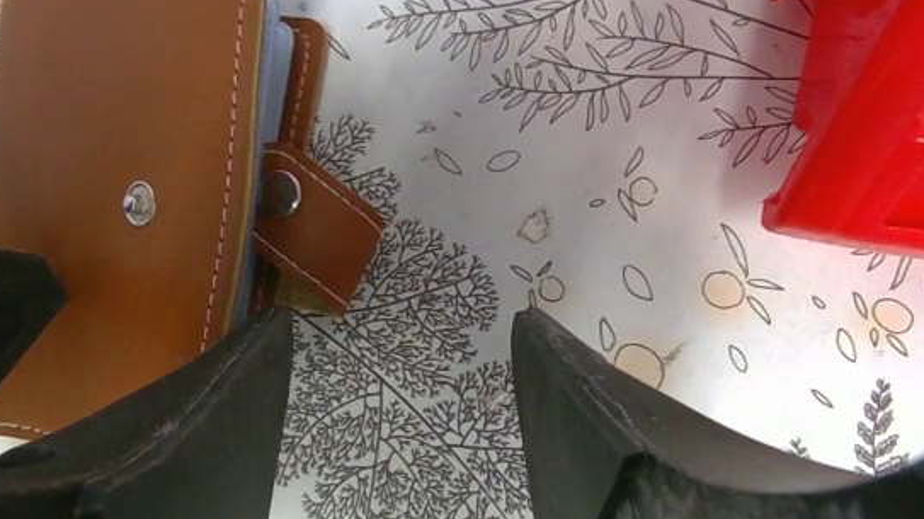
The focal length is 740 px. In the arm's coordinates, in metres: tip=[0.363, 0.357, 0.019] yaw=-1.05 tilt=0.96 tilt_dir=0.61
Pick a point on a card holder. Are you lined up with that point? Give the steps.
Card holder: at (118, 171)
Where the gripper would land if it went straight down: (407, 323)
Error right in the picture ≈ -0.052 m
Error up in the picture ≈ 0.031 m
Picture right, in the arm's axes = (cos(yaw), sin(yaw)) = (cos(-1.05), sin(-1.05)) = (0.498, -0.867)
Picture up, in the arm's axes = (-sin(yaw), cos(yaw)) = (0.867, 0.498)
Move = error right × picture right + error up × picture up = -0.052 × (0.498, -0.867) + 0.031 × (0.867, 0.498) = (0.001, 0.061) m
Target = tip + move = (0.363, 0.357) + (0.001, 0.061) = (0.364, 0.418) m
Length of the move = √(0.001² + 0.061²) = 0.061 m
Lined up (within 0.02 m)? 0.061 ≥ 0.02, so no
